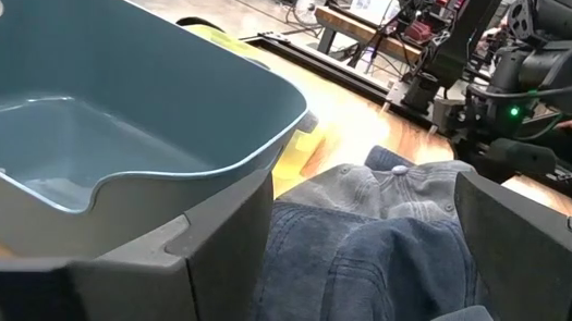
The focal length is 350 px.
Depth-wise, along the approach, the grey cloth at (335, 188) lies in front of the fingers by 0.19 m.
In this image, the grey cloth at (335, 188) sits on the gripper's left.
